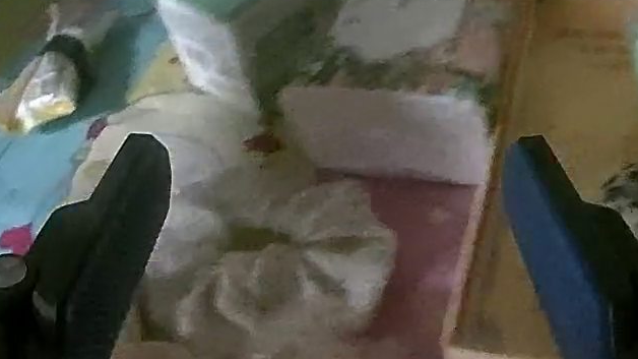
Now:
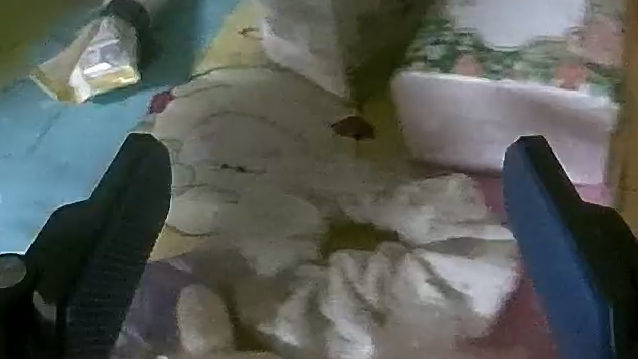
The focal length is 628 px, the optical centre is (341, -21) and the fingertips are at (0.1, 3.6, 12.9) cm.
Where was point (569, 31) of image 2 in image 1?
[441, 40]
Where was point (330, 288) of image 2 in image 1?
[221, 284]
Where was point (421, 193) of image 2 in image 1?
[310, 197]
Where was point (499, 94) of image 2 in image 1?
[374, 103]
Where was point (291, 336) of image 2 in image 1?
[188, 327]
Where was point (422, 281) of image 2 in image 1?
[304, 277]
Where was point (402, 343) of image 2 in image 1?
[283, 333]
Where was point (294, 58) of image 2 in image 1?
[210, 82]
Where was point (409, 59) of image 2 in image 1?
[293, 75]
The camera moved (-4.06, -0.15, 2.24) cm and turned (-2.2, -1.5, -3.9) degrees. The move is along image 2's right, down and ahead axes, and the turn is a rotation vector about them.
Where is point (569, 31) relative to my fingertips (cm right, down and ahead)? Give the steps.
In image 1: (441, 40)
Lens distortion: too large to triangulate
Estimated depth ≈ 22.3 cm
Right of the camera ≈ 8.5 cm
Down from the camera ≈ 1.9 cm
From the fingertips = (right, down, depth) - fingertips = (8.5, 1.9, 22.3) - (0.1, 3.6, 12.9) = (8.4, -1.7, 9.4) cm
Between the fingers? no
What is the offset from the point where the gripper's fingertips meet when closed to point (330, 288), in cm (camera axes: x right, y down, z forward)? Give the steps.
In image 1: (221, 284)
Lens distortion: too large to triangulate
Estimated depth ≈ 18.4 cm
Right of the camera ≈ -0.4 cm
Down from the camera ≈ 9.9 cm
From the fingertips = (right, down, depth) - fingertips = (-0.4, 9.9, 18.4) - (0.1, 3.6, 12.9) = (-0.5, 6.3, 5.5) cm
Between the fingers? no
